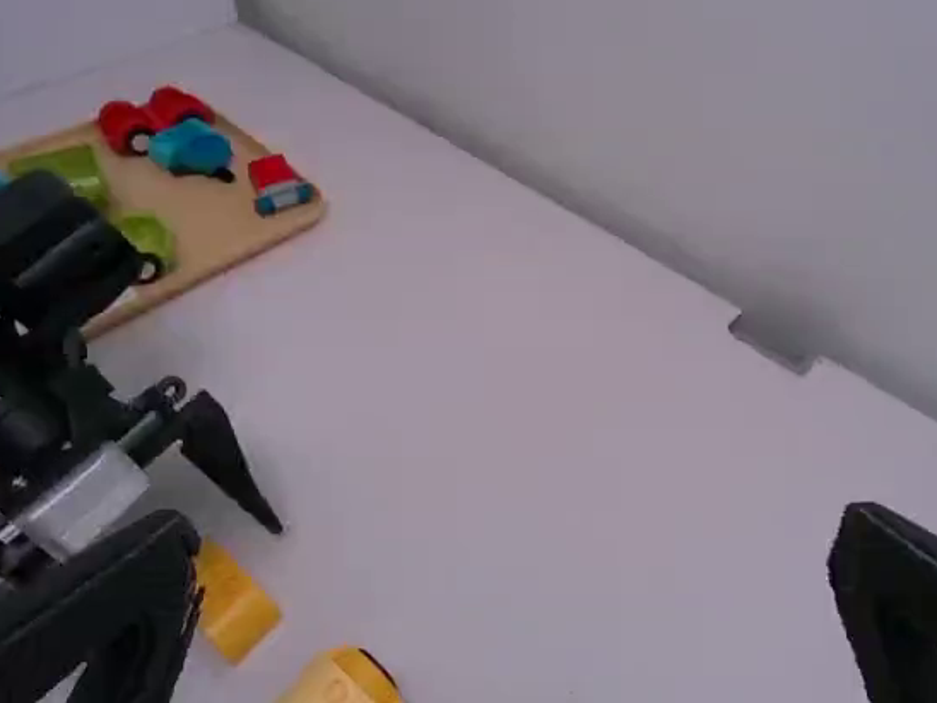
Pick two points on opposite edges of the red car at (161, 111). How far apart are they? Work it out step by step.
Real size ≈ 9.0 cm
Opposite edges: (106, 138), (194, 96)
Apparent size = sqrt((194 - 106)^2 + (138 - 96)^2) = 98 px
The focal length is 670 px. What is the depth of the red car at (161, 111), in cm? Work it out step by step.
Depth = focal length * real size / apparent size = 670 * 9.0 / 98 = 61.5 cm
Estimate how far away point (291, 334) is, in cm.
48.7
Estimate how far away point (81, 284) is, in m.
0.31
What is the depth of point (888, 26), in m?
0.39
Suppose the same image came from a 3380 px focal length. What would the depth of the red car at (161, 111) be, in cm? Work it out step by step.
Depth = focal length * real size / apparent size = 3380 * 9.0 / 98 = 310.4 cm
